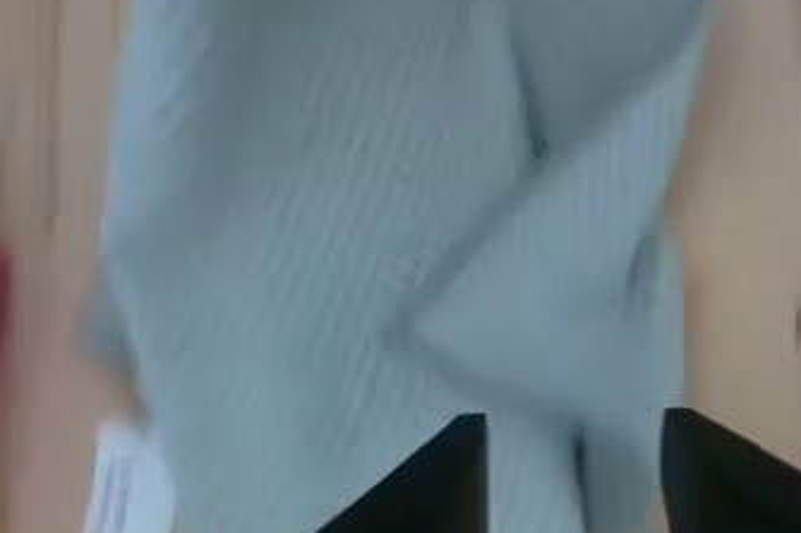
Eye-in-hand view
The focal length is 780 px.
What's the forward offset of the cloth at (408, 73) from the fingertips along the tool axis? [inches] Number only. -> 8.1
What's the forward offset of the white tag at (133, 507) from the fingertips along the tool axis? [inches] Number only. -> 5.8
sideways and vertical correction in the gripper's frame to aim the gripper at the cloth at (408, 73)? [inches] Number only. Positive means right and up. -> -1.7, 1.6
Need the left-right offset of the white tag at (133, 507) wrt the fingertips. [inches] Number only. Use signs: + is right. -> -5.7
